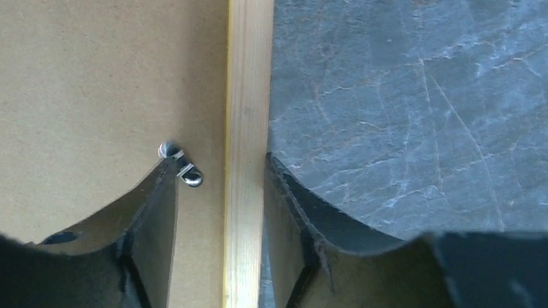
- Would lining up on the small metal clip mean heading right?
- no
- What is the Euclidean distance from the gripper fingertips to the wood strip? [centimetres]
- 2.7 centimeters
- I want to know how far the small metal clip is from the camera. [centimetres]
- 16.1 centimeters
